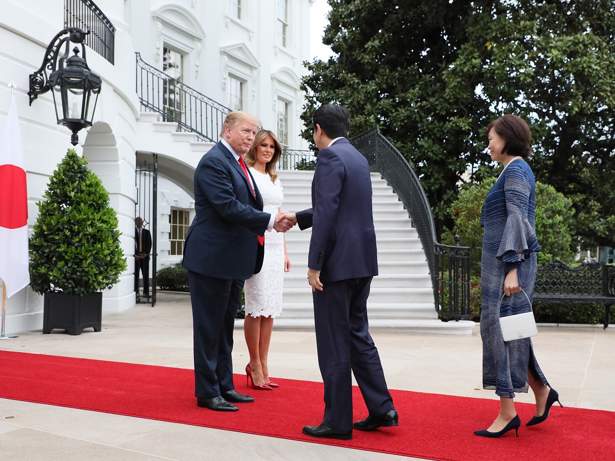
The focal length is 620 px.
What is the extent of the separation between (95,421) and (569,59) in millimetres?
12899

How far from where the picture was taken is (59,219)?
7288 mm

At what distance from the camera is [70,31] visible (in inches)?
294

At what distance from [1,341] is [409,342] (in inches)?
181

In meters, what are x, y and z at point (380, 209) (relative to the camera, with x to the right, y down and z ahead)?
(1.37, -0.39, 11.63)

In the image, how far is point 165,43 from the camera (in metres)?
16.7

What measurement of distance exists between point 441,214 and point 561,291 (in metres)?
5.59

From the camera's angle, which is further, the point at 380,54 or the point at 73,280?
the point at 380,54

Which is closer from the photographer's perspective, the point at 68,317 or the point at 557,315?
the point at 68,317

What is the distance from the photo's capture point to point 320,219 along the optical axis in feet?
11.1

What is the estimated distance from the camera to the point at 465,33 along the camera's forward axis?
47.1 feet

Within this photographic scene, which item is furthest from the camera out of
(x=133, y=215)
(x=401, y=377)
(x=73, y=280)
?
(x=133, y=215)

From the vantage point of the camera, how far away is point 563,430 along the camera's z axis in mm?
3607

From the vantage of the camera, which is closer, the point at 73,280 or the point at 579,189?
the point at 73,280

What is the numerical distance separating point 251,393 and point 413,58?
12886mm

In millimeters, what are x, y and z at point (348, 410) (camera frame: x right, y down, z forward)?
(223, 977, 3382)

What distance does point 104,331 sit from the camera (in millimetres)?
7952

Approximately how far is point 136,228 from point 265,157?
9046 millimetres

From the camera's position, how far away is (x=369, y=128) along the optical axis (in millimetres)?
14658

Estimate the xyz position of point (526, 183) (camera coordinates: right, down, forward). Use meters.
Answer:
(1.22, -0.26, 3.47)

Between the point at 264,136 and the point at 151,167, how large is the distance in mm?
9009

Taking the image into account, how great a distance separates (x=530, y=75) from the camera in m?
13.0

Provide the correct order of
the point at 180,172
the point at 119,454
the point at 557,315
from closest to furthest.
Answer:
the point at 119,454, the point at 557,315, the point at 180,172
